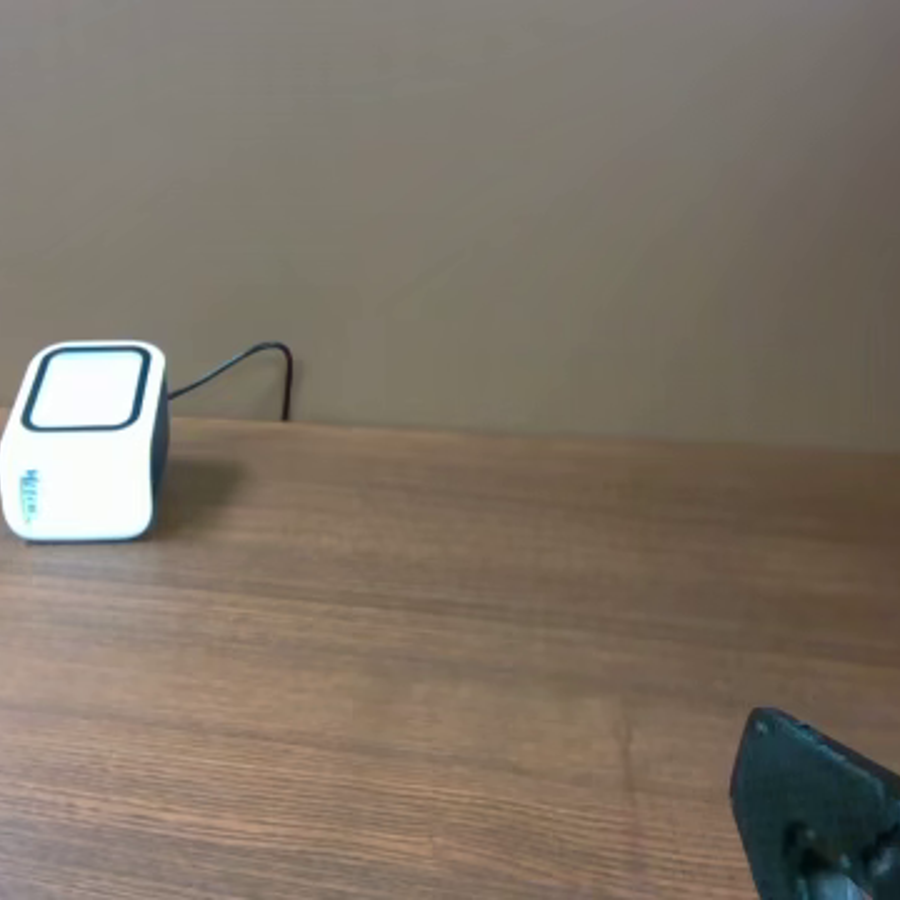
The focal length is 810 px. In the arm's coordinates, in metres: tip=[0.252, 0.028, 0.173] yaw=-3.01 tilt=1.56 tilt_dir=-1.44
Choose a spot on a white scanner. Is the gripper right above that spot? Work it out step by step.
White scanner: pixel (86, 443)
Going straight down, the gripper lands: below the image
Error right in the image ≈ -0.152 m
Error up in the image ≈ 0.353 m
Image right, in the arm's axes = (cos(yaw), sin(yaw)) = (cos(-3.01), sin(-3.01)) = (-0.991, -0.131)
Image up, in the arm's axes = (-sin(yaw), cos(yaw)) = (0.131, -0.991)
Move = error right × image right + error up × image up = -0.152 × (-0.991, -0.131) + 0.353 × (0.131, -0.991) = (0.197, -0.330) m
Goal = tip + move = (0.252, 0.028) + (0.197, -0.330) = (0.449, -0.302) m
Length of the move = √(0.197² + (-0.330)²) = 0.384 m
Lined up (within 0.02 m)? 0.384 ≥ 0.02, so no
